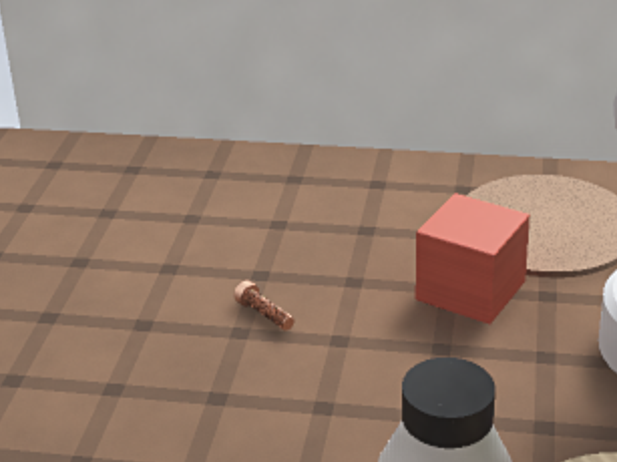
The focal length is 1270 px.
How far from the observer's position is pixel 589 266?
26.19 inches

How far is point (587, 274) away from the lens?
666 millimetres

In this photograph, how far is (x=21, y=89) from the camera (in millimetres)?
1065

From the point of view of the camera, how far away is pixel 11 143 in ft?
2.646

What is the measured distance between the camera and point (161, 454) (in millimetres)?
562

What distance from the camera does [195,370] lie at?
610mm

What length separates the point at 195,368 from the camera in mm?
611

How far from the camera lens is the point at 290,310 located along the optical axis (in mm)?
648
